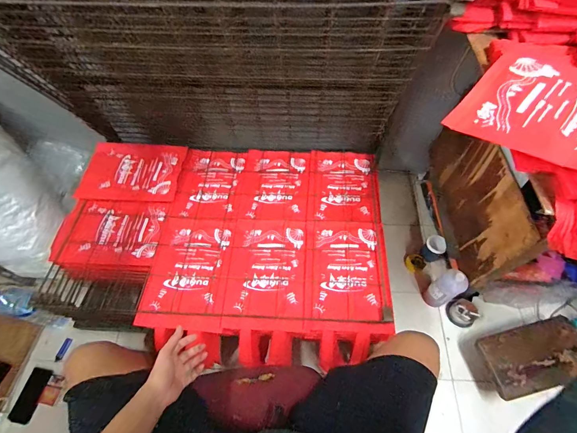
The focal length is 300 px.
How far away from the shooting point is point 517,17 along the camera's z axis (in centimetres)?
66.7

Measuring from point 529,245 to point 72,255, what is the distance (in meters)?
1.378

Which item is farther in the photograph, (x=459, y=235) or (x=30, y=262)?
(x=30, y=262)

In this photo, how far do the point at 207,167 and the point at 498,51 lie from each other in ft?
3.133

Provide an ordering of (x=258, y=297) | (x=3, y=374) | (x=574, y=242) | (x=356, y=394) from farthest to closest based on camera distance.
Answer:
(x=3, y=374) → (x=258, y=297) → (x=356, y=394) → (x=574, y=242)

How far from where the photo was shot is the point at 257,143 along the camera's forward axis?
122.0cm

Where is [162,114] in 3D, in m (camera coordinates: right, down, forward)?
(-0.462, -0.372, 1.126)

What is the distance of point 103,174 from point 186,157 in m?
0.317

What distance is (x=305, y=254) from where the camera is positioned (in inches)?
38.58

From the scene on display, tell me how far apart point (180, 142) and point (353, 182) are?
707 mm

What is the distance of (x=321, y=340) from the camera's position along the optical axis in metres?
0.885

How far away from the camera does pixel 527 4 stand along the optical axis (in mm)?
648

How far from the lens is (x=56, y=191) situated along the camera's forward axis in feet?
4.754

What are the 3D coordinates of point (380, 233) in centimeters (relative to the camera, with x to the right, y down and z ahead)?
(30.5, 5.7, 99.6)

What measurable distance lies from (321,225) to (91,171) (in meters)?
0.910

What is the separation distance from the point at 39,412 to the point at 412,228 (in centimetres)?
166.5

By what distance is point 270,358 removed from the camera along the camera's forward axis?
85.7cm

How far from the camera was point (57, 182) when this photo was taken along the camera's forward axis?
1443mm

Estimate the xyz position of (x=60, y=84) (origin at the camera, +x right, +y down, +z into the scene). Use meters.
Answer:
(-0.688, -0.399, 0.935)

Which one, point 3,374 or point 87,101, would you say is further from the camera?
point 3,374

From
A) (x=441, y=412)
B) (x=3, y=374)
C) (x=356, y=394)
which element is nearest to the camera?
(x=356, y=394)

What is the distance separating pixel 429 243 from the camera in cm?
126.2

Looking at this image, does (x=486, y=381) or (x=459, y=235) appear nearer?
(x=486, y=381)
